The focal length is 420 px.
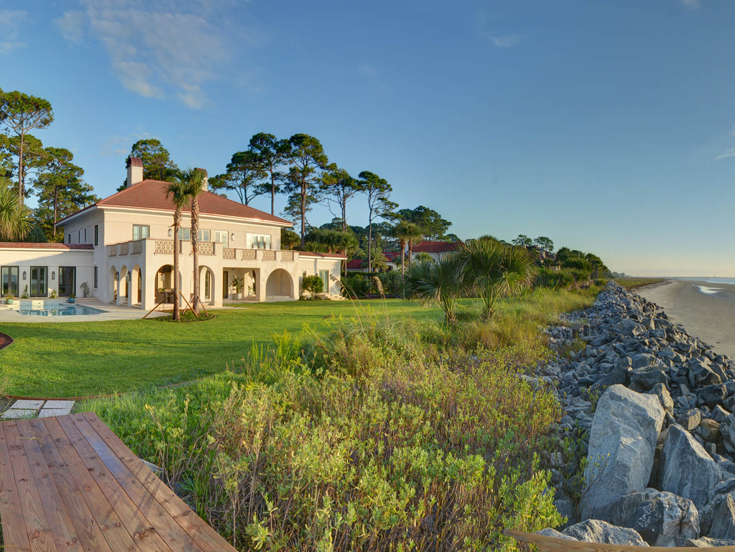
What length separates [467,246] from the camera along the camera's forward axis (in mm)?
12780

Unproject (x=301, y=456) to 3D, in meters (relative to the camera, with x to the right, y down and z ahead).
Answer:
(-0.42, 1.14, 2.65)

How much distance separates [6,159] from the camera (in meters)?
37.0

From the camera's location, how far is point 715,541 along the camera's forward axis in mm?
2726

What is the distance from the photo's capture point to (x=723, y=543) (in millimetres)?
2751

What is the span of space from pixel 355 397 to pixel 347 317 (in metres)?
7.30

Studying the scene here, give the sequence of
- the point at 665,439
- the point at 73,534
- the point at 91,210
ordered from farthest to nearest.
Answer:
the point at 91,210 → the point at 665,439 → the point at 73,534

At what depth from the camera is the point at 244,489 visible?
9.12 ft

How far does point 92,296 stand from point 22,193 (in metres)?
19.9

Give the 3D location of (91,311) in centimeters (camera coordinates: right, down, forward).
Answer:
(-1406, 182, 2112)

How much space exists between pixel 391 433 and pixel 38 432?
10.5 feet

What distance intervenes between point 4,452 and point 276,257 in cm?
2608

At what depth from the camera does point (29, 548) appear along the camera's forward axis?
2055 mm

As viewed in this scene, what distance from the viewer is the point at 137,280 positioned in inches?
975

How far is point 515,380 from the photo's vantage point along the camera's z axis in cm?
604

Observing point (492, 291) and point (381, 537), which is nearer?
point (381, 537)

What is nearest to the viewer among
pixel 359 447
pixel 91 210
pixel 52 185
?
pixel 359 447

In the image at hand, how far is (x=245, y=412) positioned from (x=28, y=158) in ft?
156

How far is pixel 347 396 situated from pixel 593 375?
496 centimetres

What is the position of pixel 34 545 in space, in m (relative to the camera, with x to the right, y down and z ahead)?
(-1.68, 1.36, 2.09)

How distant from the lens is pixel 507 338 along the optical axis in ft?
31.7

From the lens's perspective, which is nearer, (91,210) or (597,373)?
(597,373)
